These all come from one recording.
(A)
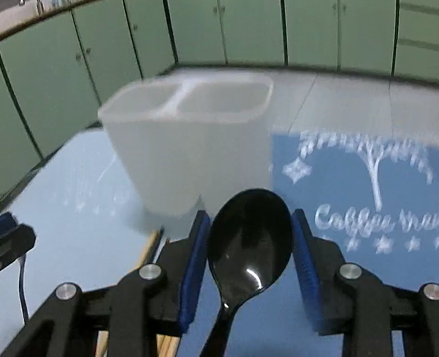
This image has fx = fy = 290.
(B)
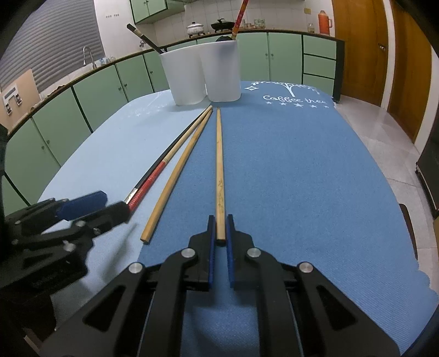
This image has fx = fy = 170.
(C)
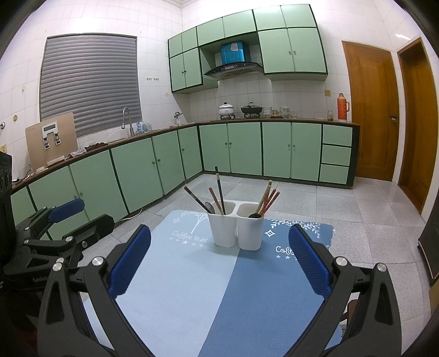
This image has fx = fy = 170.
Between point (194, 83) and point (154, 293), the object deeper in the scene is point (194, 83).
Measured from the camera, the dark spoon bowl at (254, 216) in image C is 0.400 metres away.
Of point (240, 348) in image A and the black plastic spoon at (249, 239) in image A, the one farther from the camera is point (240, 348) in image A.
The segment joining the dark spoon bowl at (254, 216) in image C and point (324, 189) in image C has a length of 1.730 metres.
